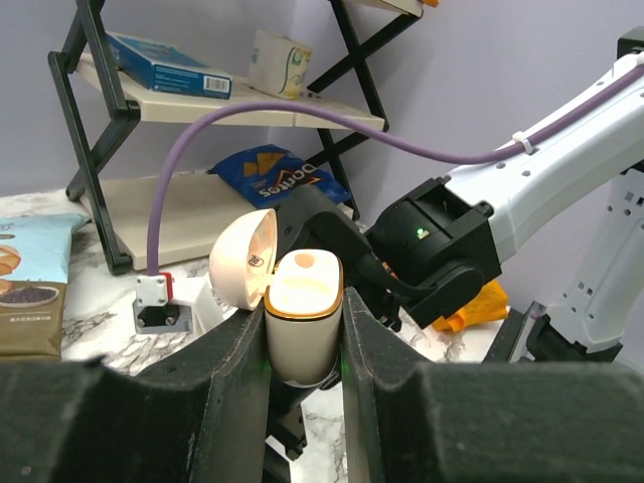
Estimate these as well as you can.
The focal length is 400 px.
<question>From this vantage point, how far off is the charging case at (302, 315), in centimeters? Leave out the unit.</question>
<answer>10.6</answer>
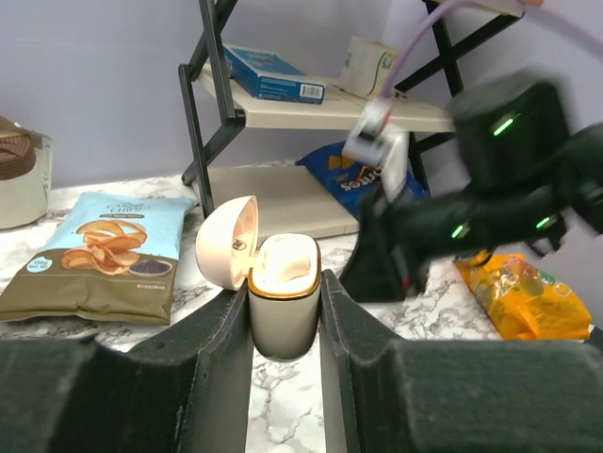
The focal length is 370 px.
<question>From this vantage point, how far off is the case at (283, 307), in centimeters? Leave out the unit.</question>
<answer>10.7</answer>
